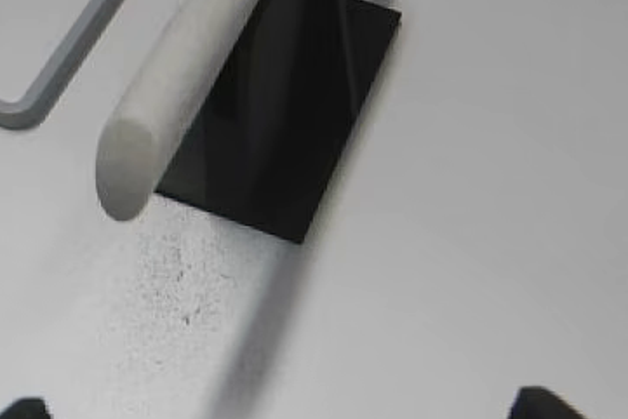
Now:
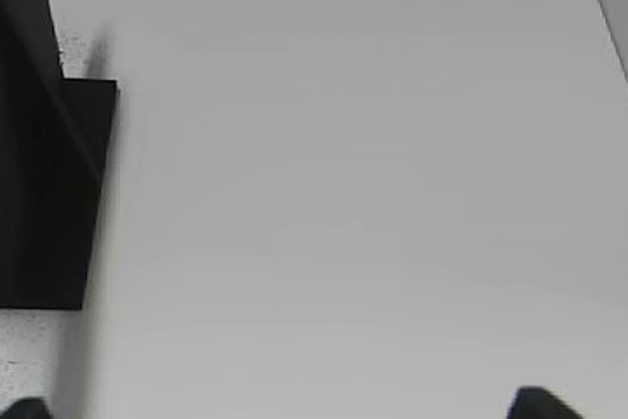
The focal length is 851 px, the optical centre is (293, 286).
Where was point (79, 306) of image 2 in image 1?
[300, 240]
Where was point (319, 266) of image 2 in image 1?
[549, 275]
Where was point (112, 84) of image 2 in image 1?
[396, 15]
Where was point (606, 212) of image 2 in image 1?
out of view
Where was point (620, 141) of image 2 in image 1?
out of view
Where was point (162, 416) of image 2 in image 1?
[348, 377]
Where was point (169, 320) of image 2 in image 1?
[381, 282]
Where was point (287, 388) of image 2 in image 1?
[478, 392]
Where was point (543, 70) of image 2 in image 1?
out of view
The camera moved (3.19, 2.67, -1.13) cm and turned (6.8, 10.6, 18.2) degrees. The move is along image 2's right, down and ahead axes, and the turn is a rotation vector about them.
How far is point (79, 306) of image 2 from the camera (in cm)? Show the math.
In image 1: (300, 240)
Lens distortion: small
With the camera's turn undone = (300, 240) rotated by (-6.8, -10.6, -18.2) degrees = (144, 365)
Shift in x = 144 - 79 = 65 px
Pixels from centre = 144 - 293 = -149 px
Depth = (focal length × move right - pixels from centre × move ahead) / shift = (851 × 3.19 - (-149) × (-1.13)) / 65 = (2714.69 - 168.37) / 65 = 2546.32 / 65 = 39.2 cm
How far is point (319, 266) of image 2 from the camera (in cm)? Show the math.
In image 1: (549, 275)
Lens distortion: small
With the camera's turn undone = (549, 275) rotated by (-6.8, -10.6, -18.2) degrees = (387, 321)
Shift in x = 387 - 319 = 68 px
Pixels from centre = 387 - 293 = 94 px
Depth = (focal length × move right - pixels from centre × move ahead) / shift = (851 × 3.19 - 94 × (-1.13)) / 68 = (2714.69 - (-106.22)) / 68 = 2820.91 / 68 = 41.5 cm
